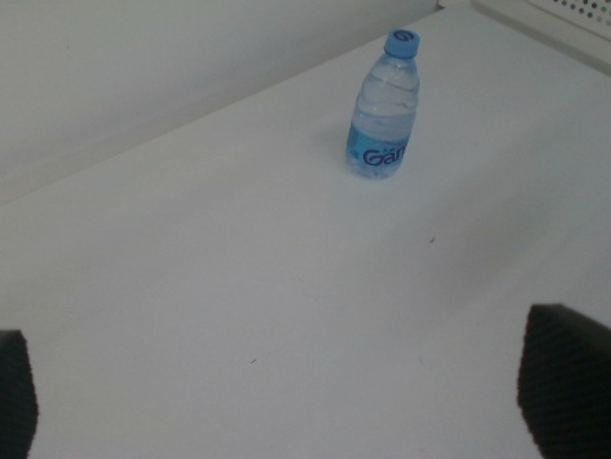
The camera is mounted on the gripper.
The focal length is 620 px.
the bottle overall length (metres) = 0.153
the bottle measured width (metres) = 0.057
